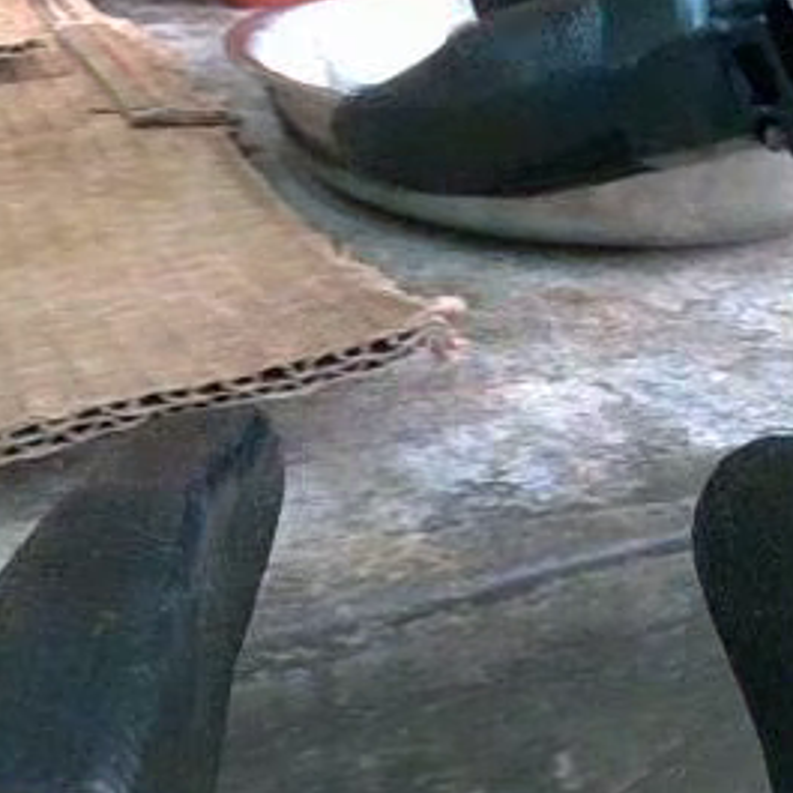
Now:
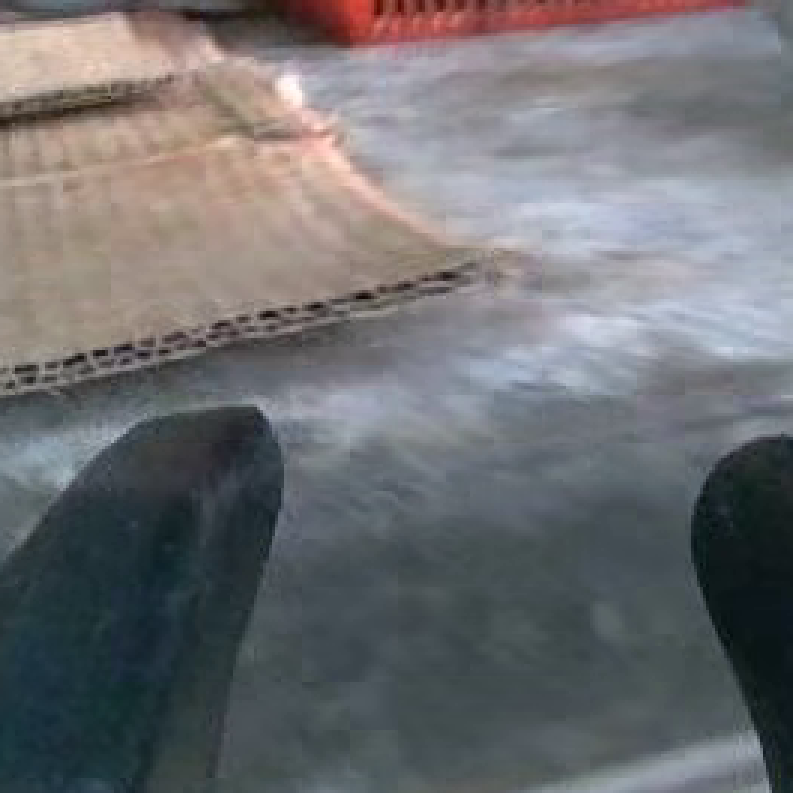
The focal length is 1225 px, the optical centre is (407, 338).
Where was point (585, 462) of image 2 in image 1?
[553, 594]
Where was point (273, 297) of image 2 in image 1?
[158, 370]
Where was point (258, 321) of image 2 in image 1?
[138, 408]
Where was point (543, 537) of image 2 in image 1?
[497, 683]
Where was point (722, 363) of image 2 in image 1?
[711, 457]
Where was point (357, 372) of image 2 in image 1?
hidden
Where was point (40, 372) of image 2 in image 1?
out of view
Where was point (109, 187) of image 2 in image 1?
out of view
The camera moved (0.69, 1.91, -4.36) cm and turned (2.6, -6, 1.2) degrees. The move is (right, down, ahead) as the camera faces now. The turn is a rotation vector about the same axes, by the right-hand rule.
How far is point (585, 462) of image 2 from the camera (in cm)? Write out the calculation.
Same point in image 1: (553, 594)
Lens distortion: small
Corrected for the turn = (553, 594) rotated by (-2.6, 6, -1.2) degrees = (694, 653)
Disparity in y = 653 − 462 = 191 px
Pixels from centre = 653 − 338 = 315 px
Depth = (focal length × move down − pixels from centre × move ahead) / disparity = (1225 × 1.91 − 315 × (-4.36)) / 191 = (2339.75 − (-1373.4)) / 191 = 3713.15 / 191 = 19.4 cm
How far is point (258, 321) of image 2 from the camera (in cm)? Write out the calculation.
Same point in image 1: (138, 408)
Lens distortion: small
Corrected for the turn = (138, 408) rotated by (-2.6, 6, -1.2) degrees = (271, 467)
Disparity in y = 467 − 321 = 146 px
Pixels from centre = 467 − 338 = 129 px
Depth = (focal length × move down − pixels from centre × move ahead) / disparity = (1225 × 1.91 − 129 × (-4.36)) / 146 = (2339.75 − (-562.44)) / 146 = 2902.19 / 146 = 19.9 cm
